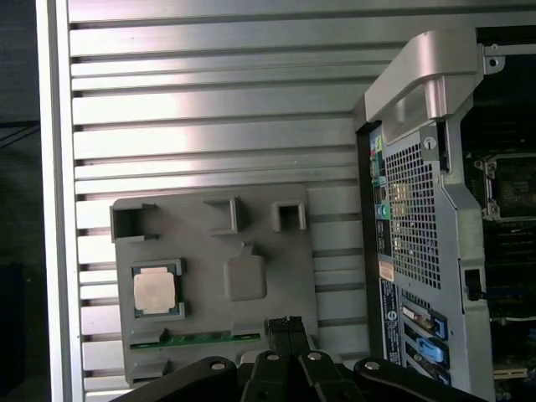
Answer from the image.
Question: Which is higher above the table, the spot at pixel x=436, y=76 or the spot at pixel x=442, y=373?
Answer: spot at pixel x=436, y=76

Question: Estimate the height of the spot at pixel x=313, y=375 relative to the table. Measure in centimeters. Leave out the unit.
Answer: 27.9

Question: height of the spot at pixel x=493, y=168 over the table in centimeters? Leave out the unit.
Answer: 2.3

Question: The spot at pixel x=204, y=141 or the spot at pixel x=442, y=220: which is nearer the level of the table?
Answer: spot at pixel x=204, y=141

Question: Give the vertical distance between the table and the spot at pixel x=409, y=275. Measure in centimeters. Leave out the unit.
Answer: 8.9

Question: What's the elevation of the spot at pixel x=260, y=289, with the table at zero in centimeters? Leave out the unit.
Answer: 14.5

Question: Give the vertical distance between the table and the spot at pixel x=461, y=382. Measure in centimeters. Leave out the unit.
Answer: 15.9

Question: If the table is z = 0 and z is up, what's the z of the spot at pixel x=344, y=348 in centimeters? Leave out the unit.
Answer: 0.0

